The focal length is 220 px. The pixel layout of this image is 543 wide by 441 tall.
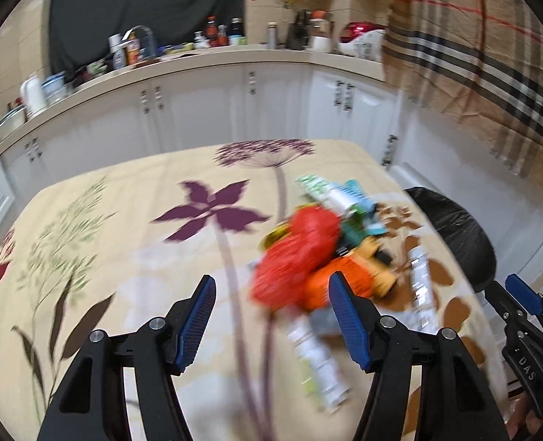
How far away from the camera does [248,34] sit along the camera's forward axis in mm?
1126

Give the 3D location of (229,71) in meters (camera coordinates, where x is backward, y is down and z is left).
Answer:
(-0.848, -0.682, 0.190)

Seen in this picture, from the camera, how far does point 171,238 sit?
224 mm

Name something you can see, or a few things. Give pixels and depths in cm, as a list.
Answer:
- flowered tablecloth (130,211): 25.5 cm
- orange bag (322,292): 15.1 cm
- red plastic bag (298,255): 15.4 cm
- cluttered counter (181,51): 106.7 cm

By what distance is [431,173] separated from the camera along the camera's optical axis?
1.691 feet

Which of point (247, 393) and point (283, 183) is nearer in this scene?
point (247, 393)

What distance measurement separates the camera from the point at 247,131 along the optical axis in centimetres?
110.2

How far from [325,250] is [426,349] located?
0.374 feet

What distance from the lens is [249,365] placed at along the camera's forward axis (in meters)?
0.138

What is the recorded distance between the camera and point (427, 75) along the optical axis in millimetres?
363

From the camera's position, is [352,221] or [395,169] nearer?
[352,221]

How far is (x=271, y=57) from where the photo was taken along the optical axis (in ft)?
2.753

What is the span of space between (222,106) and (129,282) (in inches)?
39.18

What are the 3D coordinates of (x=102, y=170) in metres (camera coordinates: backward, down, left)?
(-0.350, -0.103, 0.342)

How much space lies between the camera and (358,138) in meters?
0.801

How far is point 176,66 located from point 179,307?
3.366 ft

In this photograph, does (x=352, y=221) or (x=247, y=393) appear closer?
(x=247, y=393)

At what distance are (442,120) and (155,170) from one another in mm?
678
